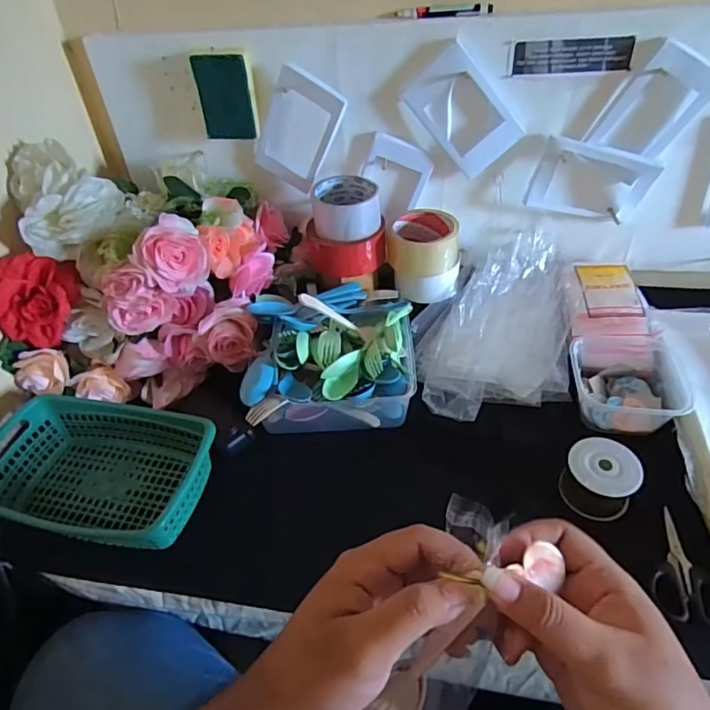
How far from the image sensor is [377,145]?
2.240 ft

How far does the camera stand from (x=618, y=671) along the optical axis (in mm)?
230

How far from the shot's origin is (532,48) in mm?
596

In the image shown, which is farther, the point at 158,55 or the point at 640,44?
the point at 158,55

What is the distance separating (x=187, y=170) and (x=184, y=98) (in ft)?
0.306

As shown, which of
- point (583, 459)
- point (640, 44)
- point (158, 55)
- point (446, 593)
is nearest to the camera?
point (446, 593)

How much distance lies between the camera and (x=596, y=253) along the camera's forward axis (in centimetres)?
73.4

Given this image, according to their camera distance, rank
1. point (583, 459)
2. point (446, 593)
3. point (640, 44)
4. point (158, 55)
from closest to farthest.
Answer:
point (446, 593) < point (583, 459) < point (640, 44) < point (158, 55)

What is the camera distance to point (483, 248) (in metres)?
0.764

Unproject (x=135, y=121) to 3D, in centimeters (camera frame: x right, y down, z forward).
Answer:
(-31.2, -33.3, 72.6)

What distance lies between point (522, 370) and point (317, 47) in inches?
18.77

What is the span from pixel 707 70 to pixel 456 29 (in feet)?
0.927

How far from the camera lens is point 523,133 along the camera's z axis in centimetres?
64.1

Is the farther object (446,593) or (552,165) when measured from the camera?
(552,165)

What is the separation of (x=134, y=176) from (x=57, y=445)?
1.364 feet

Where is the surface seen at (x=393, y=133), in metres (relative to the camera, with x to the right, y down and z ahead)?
(0.052, -0.296, 0.682)

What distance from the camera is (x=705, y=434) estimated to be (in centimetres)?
53.2

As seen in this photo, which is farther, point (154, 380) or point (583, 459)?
point (154, 380)

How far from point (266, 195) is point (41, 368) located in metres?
0.386

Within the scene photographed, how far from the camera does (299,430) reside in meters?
0.631

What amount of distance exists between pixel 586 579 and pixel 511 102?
1.846 ft

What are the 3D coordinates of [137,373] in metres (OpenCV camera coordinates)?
(-0.271, 0.023, 0.634)

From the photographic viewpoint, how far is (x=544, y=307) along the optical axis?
0.676 metres
